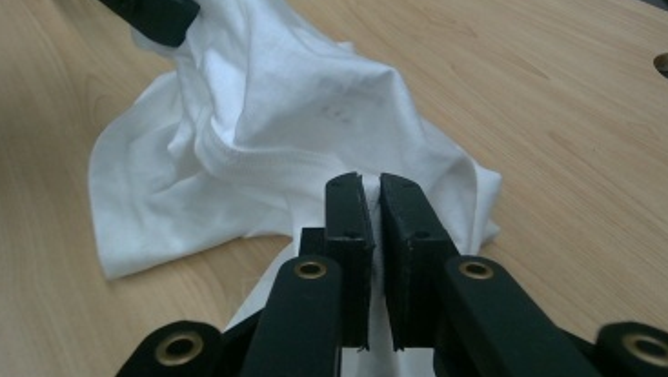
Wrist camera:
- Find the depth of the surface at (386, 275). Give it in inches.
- 3.5in
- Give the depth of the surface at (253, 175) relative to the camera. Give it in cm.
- 14.3cm
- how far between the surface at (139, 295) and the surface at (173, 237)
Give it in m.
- 0.032m
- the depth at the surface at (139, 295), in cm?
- 19.3cm
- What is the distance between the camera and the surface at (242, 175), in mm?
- 145mm
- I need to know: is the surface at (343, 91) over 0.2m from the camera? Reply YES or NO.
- NO
